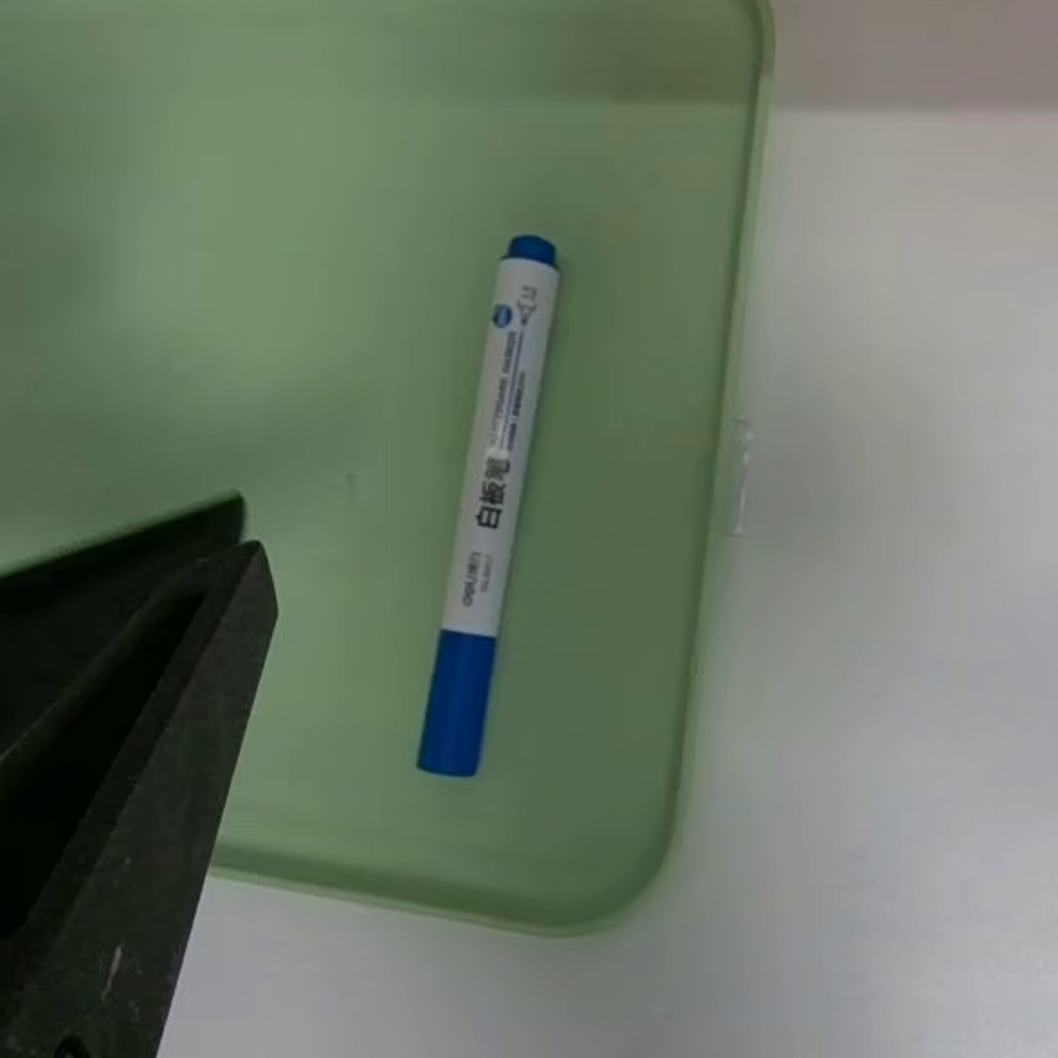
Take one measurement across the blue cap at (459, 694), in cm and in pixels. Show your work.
True size ~ 3.7 cm
Endpoints: (446, 774), (469, 635)
Size in the image = sqrt((469 - 446)**2 + (774 - 635)**2) = 141 px
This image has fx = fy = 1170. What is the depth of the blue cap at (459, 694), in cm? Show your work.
Distance from the camera = focal length * true size / size in the image = 1170 * 3.7 / 141 = 30.7 cm
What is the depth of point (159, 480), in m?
0.348
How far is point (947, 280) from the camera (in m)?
0.301
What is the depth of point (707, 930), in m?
0.307
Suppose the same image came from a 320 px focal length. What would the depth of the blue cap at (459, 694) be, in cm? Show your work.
Distance from the camera = focal length * true size / size in the image = 320 * 3.7 / 141 = 8.4 cm
